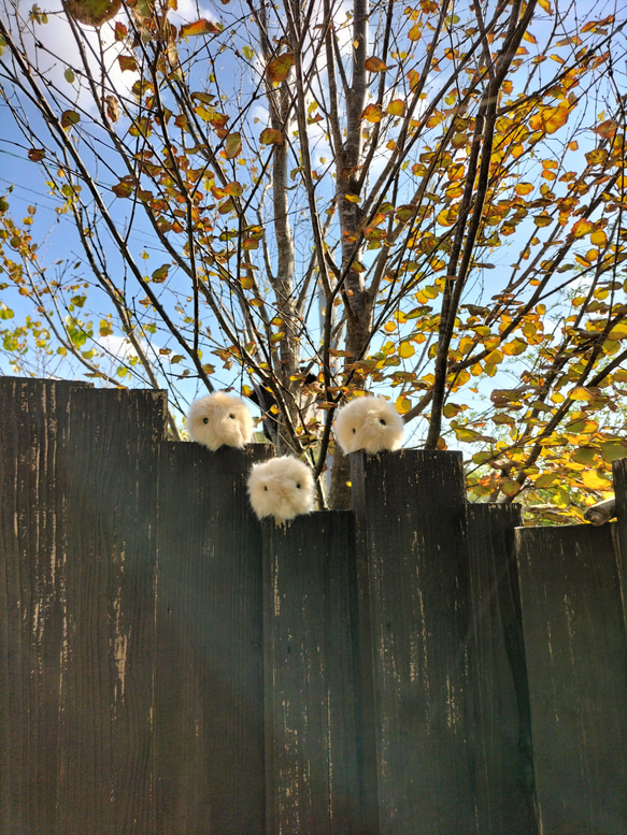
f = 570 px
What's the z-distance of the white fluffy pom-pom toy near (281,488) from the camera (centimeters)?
I'd say 65.2cm.
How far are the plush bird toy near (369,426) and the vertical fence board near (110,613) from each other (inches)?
About 14.3in, straight-line.
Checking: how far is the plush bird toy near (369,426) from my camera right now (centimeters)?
Estimated at 68.6cm.
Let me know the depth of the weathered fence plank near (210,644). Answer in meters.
It's roughly 0.654m from the lens.
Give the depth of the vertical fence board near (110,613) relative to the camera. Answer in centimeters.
It's about 63.6cm away.
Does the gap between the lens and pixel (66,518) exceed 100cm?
no
